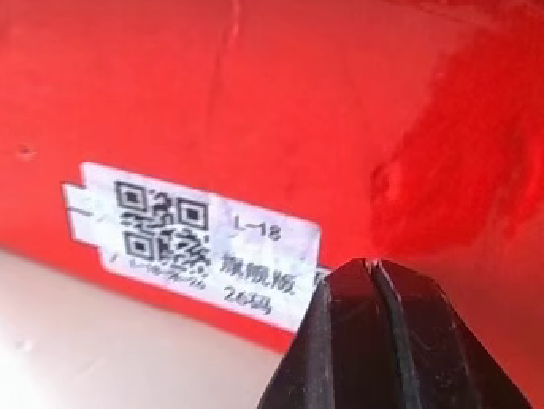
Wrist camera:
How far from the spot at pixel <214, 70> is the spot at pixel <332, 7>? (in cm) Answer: About 2.1 centimeters
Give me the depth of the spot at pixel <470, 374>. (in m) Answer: About 0.067 meters
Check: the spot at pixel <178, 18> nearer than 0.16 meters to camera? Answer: Yes
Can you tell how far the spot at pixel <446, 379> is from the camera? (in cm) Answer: About 6.5 centimeters
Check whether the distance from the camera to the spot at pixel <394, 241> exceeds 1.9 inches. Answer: Yes
